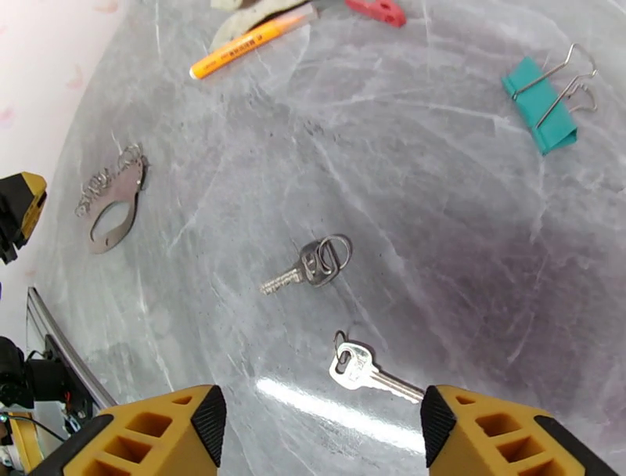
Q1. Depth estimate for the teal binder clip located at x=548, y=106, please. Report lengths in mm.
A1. 129

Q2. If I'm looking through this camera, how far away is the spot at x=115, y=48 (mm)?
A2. 462

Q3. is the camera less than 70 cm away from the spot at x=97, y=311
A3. Yes

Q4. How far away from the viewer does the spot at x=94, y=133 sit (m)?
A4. 0.390

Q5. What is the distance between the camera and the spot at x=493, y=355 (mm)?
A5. 137

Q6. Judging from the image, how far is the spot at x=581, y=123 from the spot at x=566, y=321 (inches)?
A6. 4.3

